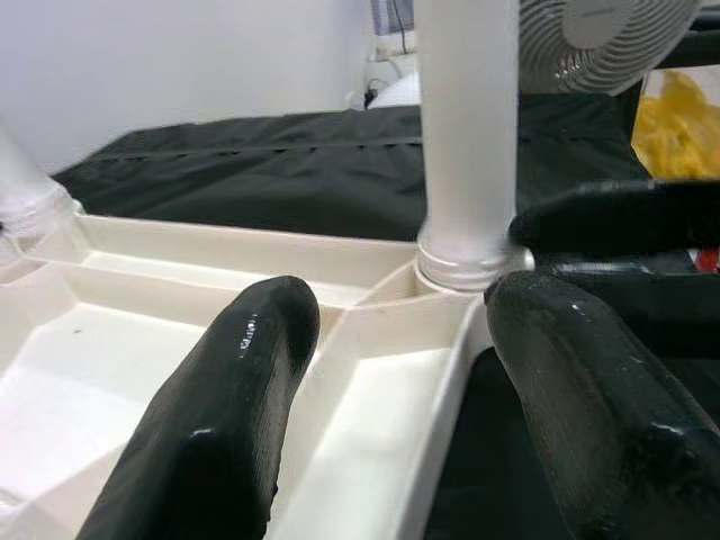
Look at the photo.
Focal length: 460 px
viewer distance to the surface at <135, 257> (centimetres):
33.8
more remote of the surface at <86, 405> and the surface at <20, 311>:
surface at <20, 311>
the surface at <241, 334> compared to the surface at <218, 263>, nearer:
surface at <241, 334>
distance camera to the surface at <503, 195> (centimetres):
20.7
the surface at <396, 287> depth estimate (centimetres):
23.3
